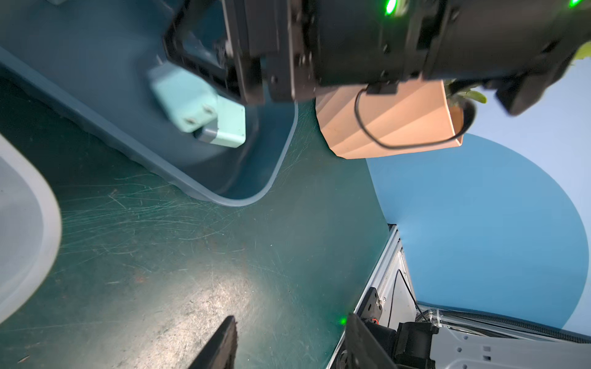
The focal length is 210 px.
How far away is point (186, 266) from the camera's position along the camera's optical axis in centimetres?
19.6

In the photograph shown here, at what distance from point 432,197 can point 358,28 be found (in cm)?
51.3

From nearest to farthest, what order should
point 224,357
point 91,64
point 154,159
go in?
point 224,357 < point 154,159 < point 91,64

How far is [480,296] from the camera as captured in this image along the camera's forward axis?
570 mm

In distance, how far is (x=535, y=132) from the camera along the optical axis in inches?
13.85

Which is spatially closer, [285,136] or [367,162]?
[285,136]

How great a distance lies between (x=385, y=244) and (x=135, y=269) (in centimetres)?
51.6

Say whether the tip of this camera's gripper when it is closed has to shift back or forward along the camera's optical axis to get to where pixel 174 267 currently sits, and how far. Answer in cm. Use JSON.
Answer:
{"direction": "forward", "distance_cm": 9.4}

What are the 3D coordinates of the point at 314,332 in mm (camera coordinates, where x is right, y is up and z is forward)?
(35, -193, 315)

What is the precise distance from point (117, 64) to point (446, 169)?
0.556 meters

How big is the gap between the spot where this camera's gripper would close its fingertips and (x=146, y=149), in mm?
129

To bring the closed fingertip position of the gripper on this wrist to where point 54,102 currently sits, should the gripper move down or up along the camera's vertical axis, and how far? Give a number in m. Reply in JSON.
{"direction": "up", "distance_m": 0.098}

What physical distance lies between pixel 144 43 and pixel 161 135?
7.6 centimetres

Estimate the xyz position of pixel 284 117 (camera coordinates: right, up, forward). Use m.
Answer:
(-0.008, 0.087, 0.242)

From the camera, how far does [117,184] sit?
164 mm

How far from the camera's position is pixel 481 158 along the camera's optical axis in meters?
0.410

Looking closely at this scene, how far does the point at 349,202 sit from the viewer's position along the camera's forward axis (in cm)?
41.3

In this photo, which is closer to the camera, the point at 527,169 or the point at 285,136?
the point at 285,136

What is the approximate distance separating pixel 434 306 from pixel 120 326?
32.52 inches

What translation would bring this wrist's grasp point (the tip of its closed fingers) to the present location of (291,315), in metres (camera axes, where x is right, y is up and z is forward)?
(-0.001, -0.102, 0.190)

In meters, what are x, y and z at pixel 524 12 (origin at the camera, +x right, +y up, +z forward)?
(0.078, 0.058, 0.070)

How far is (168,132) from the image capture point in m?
0.191

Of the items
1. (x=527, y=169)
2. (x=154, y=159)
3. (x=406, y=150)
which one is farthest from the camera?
(x=527, y=169)

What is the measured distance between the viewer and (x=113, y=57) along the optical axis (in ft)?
0.547

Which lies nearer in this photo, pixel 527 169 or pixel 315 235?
pixel 315 235

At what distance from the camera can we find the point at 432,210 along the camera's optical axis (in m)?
0.511

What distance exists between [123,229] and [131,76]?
0.120m
